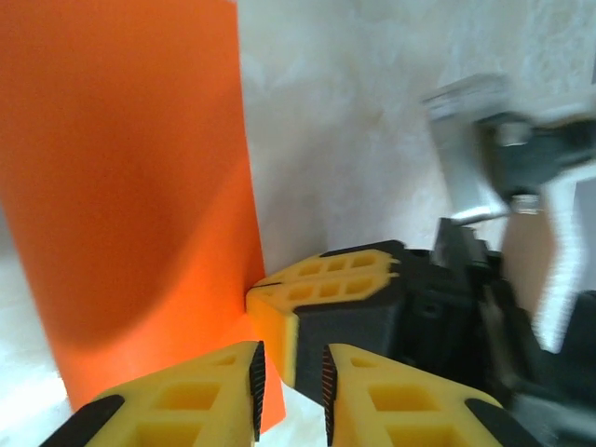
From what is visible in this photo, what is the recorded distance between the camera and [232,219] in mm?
152

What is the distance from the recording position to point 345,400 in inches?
2.62

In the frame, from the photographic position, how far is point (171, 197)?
0.441 feet

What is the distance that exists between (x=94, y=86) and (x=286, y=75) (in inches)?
2.98

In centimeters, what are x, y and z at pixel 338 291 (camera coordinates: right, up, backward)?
(1.7, -2.4, -13.5)

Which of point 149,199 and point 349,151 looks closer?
point 149,199

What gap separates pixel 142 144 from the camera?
0.12 metres

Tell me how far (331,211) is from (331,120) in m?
0.04

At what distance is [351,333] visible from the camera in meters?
0.12

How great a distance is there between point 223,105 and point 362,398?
11.4 centimetres

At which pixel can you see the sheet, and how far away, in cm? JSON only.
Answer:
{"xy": [131, 186], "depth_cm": 12.5}

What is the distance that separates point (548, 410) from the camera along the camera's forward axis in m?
0.09

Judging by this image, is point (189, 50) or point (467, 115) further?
point (189, 50)

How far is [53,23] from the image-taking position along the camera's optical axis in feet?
0.34

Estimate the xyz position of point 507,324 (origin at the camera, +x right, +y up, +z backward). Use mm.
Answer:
(65, -30, -110)

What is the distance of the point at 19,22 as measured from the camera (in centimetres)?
9.8

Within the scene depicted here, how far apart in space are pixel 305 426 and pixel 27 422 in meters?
0.14

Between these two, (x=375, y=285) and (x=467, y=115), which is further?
(x=375, y=285)
